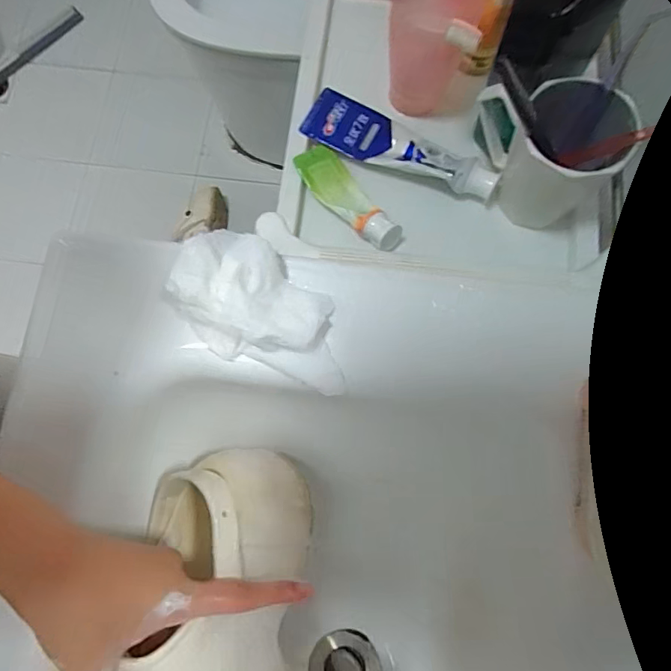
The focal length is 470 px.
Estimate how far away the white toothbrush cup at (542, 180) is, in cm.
40.2
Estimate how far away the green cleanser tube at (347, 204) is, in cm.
43.9
